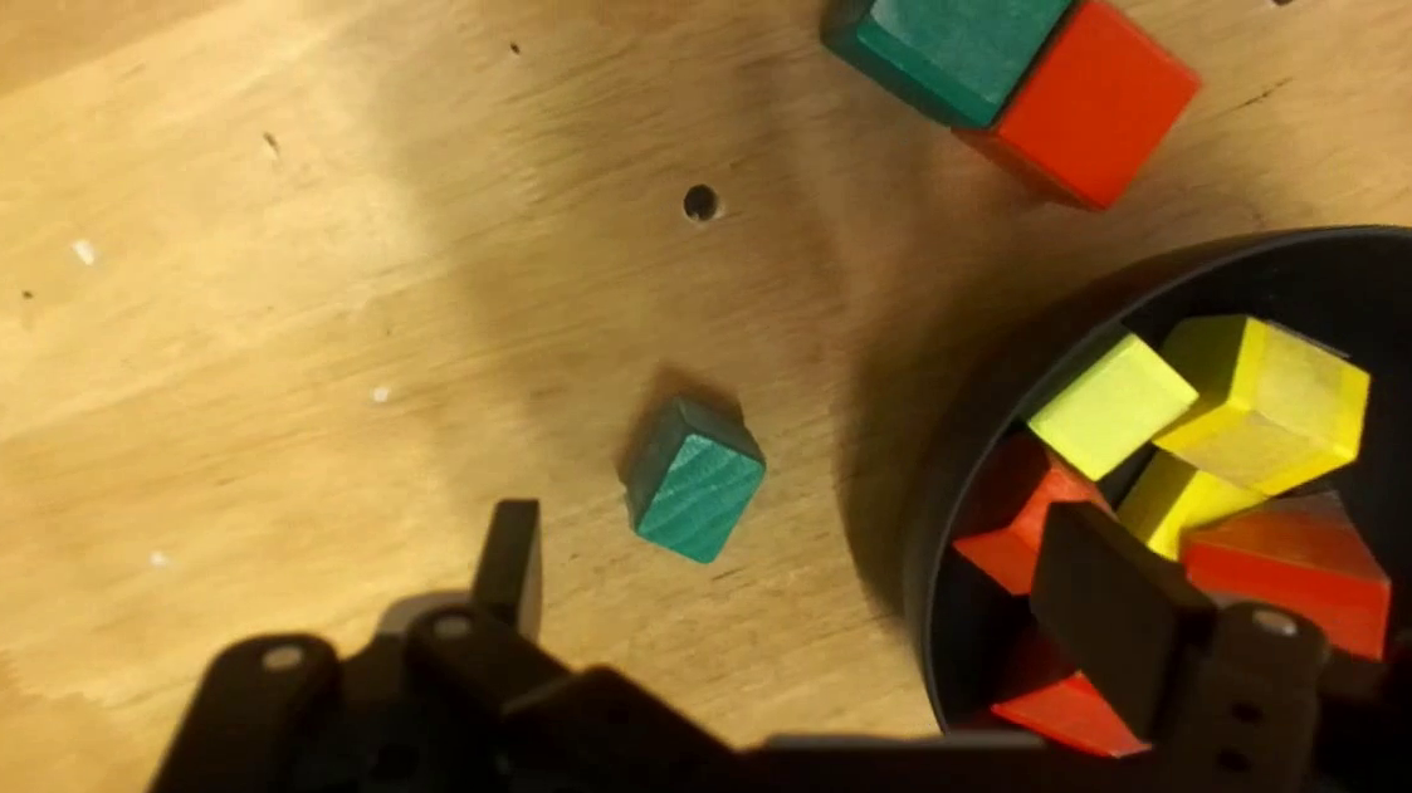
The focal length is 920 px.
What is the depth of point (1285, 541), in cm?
25.0
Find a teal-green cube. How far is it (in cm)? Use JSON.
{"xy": [698, 466], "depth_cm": 23.6}
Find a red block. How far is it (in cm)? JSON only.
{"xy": [1027, 479], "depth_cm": 24.5}
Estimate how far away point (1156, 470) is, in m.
0.272
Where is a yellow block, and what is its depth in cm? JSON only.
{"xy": [1268, 431], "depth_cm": 23.6}
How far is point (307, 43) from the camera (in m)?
0.226
